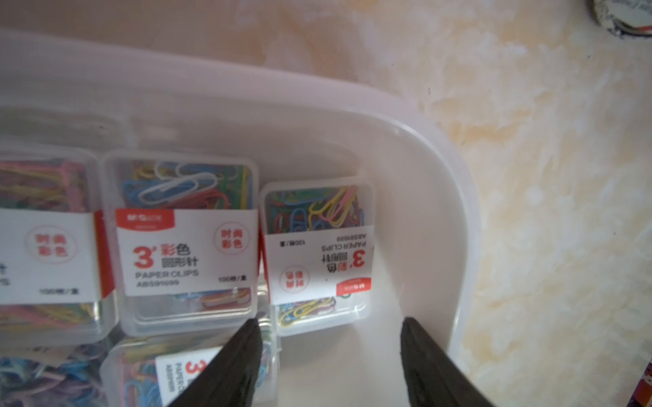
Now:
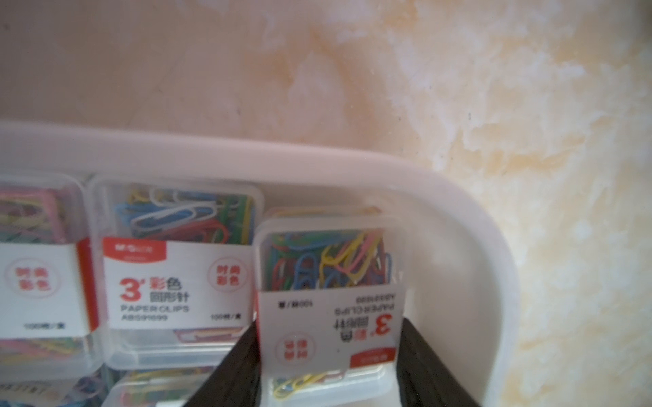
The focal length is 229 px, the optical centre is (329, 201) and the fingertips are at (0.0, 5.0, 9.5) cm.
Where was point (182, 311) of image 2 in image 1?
[192, 275]
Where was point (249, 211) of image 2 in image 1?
[245, 182]
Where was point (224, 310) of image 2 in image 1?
[230, 272]
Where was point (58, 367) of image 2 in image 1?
[67, 334]
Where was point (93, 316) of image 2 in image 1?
[106, 283]
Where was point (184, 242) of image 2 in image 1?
[190, 210]
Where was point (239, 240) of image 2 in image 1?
[239, 206]
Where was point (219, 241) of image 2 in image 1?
[221, 208]
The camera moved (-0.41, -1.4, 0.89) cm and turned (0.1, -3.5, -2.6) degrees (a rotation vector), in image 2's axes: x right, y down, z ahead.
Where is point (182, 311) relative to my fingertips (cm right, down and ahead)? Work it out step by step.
Match in image 1: (192, 275)
Lens distortion: small
With the camera's turn undone = (192, 275) rotated by (-0.1, 3.5, 2.6) degrees = (207, 267)
Shift in y = 267 - 311 = -44 px
Pixels from centre = 267 - 201 = 66 px
Depth = (focal length × move down - pixels from centre × move ahead) / shift = (229 × (-1.4) - 66 × 0.89) / (-44) = (-320.6 - 58.74) / (-44) = -379.34 / (-44) = 8.6 cm
Right of the camera ≈ -5.6 cm
Down from the camera ≈ 3.9 cm
Offset = (right, down, depth) - fingertips = (-5.6, 3.9, 8.6) - (0.0, 5.0, 9.5) = (-5.6, -1.1, -0.9) cm
Between the fingers? no
